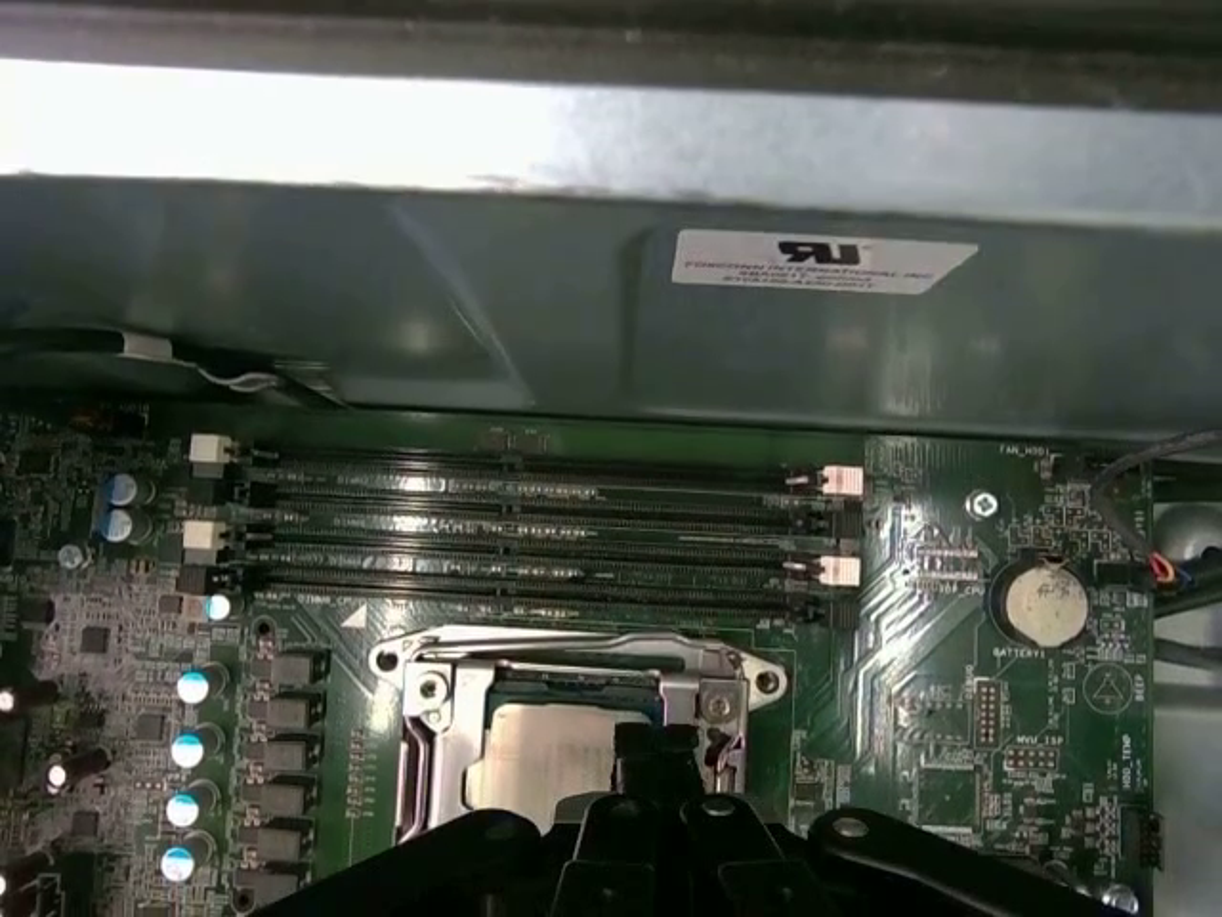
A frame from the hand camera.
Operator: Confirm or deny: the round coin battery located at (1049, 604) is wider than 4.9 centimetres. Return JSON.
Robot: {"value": false}
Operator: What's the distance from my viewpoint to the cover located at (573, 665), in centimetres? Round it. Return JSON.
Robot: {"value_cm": 18}
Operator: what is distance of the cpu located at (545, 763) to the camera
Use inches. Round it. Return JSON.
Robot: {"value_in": 7}
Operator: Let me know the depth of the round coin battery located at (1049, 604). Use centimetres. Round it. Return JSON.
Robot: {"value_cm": 18}
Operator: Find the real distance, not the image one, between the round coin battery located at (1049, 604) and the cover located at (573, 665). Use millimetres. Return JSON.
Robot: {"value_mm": 116}
